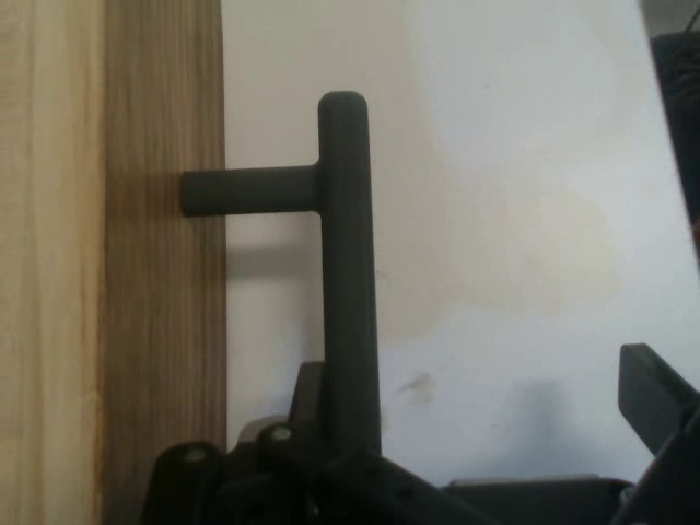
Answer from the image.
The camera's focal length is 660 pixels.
Question: Give me the depth of the point at (488, 229).
Answer: The estimated depth of the point at (488, 229) from the camera is 10.0 inches.

Question: What distance separates the black T-shaped handle seen at (348, 273) from the camera?
Answer: In this image, the depth of the black T-shaped handle seen at (348, 273) is roughly 6.3 inches.

Question: the depth at the point at (457, 395)?
Answer: The estimated depth of the point at (457, 395) from the camera is 9.8 inches.

